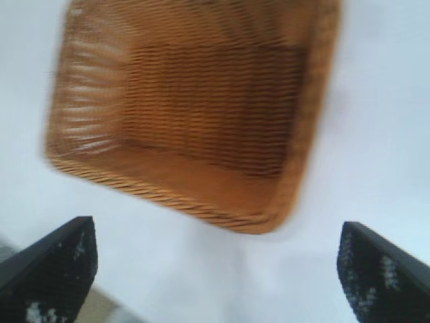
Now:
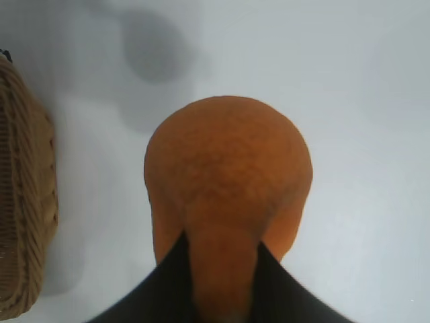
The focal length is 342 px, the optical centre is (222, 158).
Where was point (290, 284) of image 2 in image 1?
on the gripper
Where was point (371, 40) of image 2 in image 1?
out of view
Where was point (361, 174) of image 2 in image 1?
out of view
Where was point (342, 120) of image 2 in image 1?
out of view
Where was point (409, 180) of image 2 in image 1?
out of view
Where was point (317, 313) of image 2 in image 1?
on the gripper
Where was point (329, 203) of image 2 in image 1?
out of view
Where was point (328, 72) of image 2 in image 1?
out of view
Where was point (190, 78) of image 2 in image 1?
out of view
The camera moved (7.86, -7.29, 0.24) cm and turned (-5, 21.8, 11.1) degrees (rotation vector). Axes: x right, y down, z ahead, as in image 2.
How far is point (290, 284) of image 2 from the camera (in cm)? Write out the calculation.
Match in image 1: it moves with the camera, so can't triangulate
Depth ~ 8.0 cm
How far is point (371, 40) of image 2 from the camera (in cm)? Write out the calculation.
Match in image 1: out of view, so can't triangulate
Depth ~ 29.8 cm
